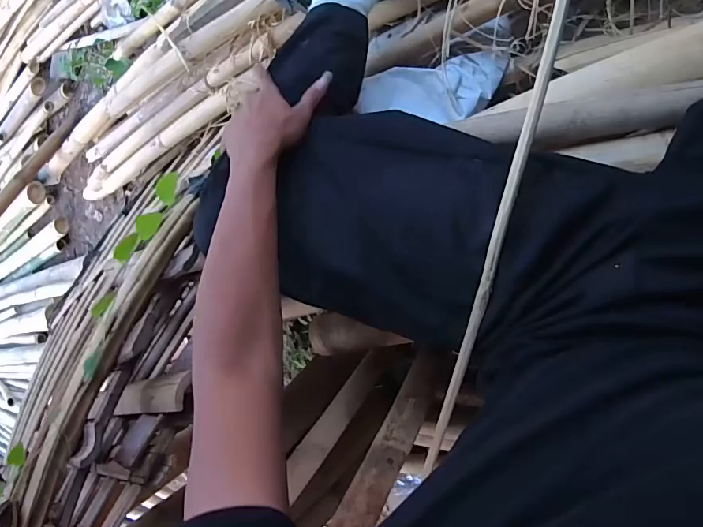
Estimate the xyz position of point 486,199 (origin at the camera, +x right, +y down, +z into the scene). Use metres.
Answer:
(0.117, -0.056, 0.411)

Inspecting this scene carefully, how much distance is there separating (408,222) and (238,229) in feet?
0.493

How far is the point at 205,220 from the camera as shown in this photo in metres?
0.482

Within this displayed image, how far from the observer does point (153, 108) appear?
3.595ft

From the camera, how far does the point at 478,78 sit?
0.636 metres

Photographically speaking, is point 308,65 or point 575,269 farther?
point 308,65

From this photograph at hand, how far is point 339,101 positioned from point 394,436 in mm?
411

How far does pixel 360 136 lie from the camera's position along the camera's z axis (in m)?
0.468

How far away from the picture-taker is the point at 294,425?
69.3 cm

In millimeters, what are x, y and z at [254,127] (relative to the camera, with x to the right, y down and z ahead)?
(-100, -135, 469)

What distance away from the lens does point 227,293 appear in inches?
14.62

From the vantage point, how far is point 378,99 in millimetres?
688

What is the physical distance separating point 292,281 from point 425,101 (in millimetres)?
344

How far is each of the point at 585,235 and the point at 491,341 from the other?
130 mm

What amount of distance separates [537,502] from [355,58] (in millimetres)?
551

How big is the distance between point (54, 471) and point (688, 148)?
2.169 feet

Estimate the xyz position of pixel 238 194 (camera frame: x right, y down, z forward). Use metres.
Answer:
(-0.104, -0.062, 0.430)

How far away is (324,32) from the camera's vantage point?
1.886 feet

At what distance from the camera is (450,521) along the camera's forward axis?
0.629 ft
